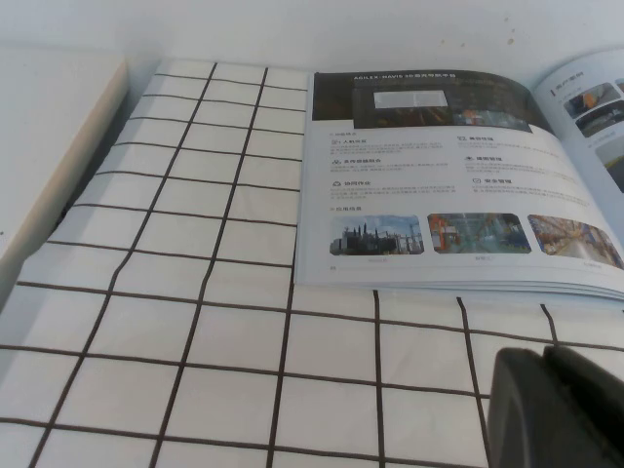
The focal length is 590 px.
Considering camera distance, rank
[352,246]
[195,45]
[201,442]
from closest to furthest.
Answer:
1. [201,442]
2. [352,246]
3. [195,45]

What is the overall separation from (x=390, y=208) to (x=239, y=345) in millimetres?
150

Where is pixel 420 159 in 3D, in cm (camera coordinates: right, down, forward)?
(8.4, -6.2, 44.3)

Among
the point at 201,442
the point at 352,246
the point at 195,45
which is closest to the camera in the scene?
the point at 201,442

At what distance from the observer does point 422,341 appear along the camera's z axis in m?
0.320

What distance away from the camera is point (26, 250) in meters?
0.367

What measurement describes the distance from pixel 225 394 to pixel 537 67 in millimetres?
450

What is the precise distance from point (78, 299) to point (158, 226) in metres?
0.073

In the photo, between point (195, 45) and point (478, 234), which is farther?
point (195, 45)

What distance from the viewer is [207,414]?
277 millimetres

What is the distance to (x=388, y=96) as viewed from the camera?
52.5cm

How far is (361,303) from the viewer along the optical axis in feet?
1.109

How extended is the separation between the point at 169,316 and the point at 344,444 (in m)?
0.118

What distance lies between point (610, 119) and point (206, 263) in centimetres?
35.0

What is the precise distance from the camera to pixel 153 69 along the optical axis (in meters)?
0.578

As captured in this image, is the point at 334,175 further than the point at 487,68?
No

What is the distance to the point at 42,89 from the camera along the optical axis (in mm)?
510

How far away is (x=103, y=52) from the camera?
22.50 inches

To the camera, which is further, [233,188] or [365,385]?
[233,188]

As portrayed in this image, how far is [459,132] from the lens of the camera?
473mm

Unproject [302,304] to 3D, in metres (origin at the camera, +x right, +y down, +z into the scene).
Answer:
(-0.003, 0.036, 0.334)

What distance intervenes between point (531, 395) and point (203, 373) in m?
0.225

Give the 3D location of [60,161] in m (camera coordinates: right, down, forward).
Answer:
(-0.179, -0.058, 0.428)
